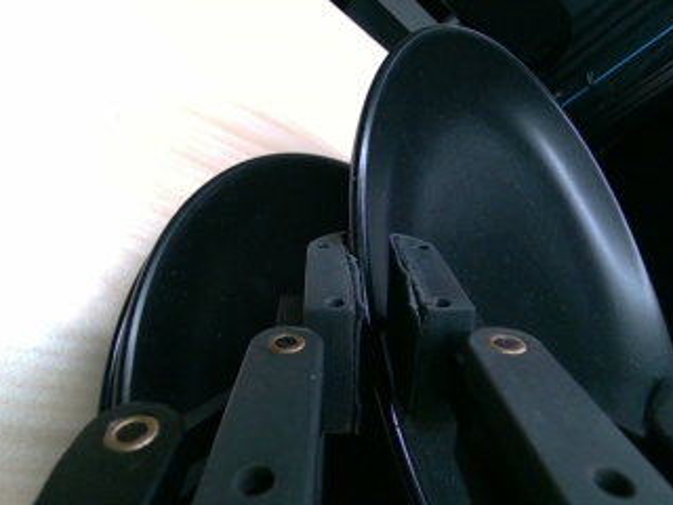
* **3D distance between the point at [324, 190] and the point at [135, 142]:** 0.08 m
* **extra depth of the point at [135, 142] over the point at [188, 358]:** 0.06 m
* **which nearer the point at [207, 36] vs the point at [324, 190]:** The point at [324, 190]
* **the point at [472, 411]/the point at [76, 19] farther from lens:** The point at [76, 19]
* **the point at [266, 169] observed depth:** 0.17 m
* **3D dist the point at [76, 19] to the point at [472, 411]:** 0.21 m
